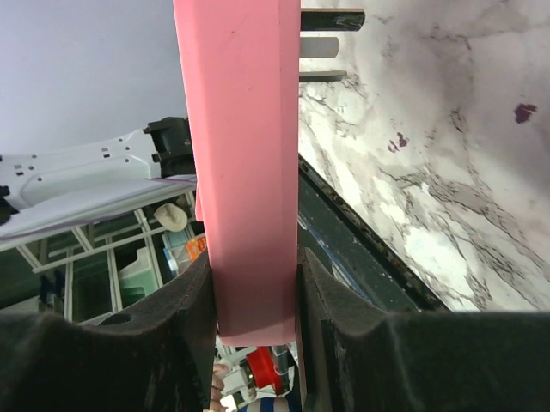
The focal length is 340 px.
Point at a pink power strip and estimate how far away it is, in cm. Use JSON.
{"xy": [239, 45], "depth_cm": 8.3}
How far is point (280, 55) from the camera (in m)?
0.084
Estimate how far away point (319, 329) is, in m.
0.073
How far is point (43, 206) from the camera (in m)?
0.757
